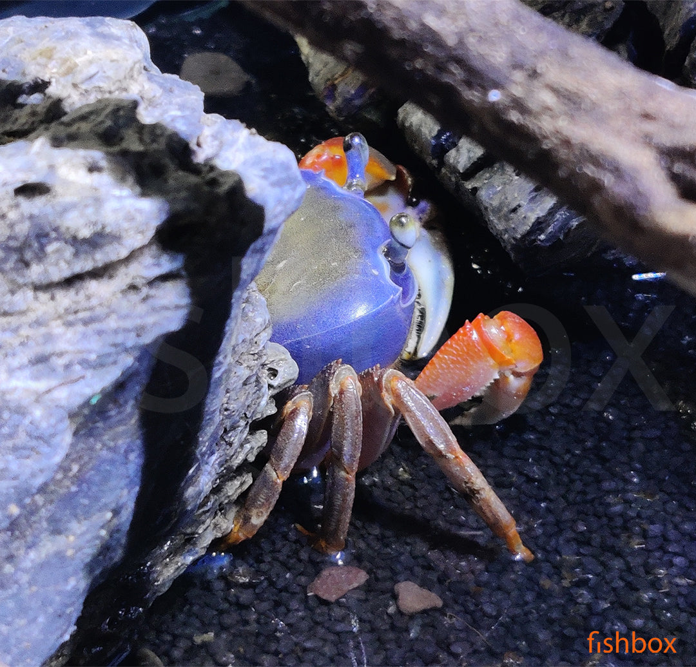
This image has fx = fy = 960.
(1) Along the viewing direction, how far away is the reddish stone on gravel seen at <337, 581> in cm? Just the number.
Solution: 25.0
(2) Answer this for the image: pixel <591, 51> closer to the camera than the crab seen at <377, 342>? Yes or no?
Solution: Yes
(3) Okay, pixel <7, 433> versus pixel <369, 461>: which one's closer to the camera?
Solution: pixel <7, 433>
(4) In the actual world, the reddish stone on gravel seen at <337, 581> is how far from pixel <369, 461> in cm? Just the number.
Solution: 3.8
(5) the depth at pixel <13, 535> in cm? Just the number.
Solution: 18.6
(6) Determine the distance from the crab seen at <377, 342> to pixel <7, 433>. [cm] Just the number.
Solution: 12.8
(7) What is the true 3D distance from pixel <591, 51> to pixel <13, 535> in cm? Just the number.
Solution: 14.2
